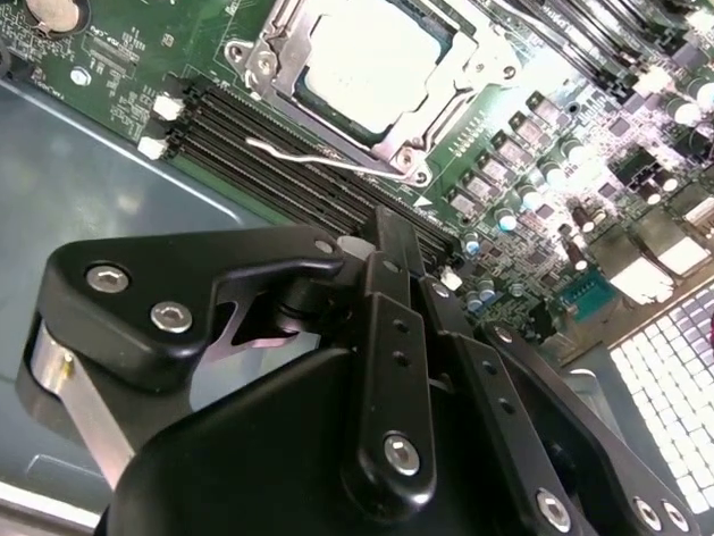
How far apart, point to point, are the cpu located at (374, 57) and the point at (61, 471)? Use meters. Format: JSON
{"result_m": 0.162}
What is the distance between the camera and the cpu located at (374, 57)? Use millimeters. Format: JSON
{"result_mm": 170}
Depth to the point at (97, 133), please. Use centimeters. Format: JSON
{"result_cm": 19.7}
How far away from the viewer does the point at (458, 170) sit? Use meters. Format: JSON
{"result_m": 0.203}
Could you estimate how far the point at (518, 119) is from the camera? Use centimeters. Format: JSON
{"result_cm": 18.7}
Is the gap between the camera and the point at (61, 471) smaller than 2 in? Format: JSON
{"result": false}
